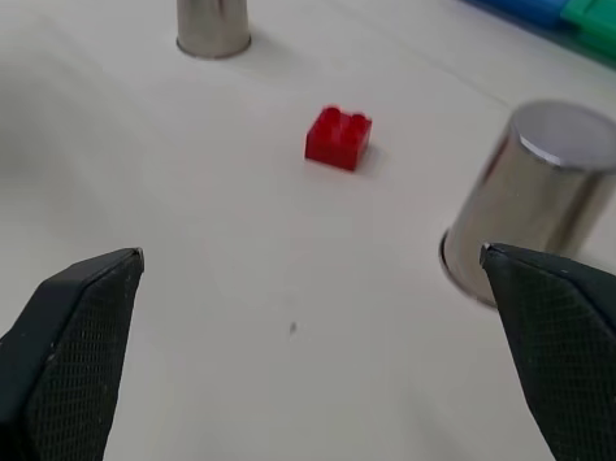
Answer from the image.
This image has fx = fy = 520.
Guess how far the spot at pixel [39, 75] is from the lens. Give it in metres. Around 0.344 metres.
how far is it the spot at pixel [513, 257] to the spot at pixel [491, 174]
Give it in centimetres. 14.3 centimetres
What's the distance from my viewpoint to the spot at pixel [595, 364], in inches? That's 2.9 inches.
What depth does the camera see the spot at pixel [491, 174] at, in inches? 9.0 inches or so.
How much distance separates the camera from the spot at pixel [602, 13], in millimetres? The depth is 407 millimetres.
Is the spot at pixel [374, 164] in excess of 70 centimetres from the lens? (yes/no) No.
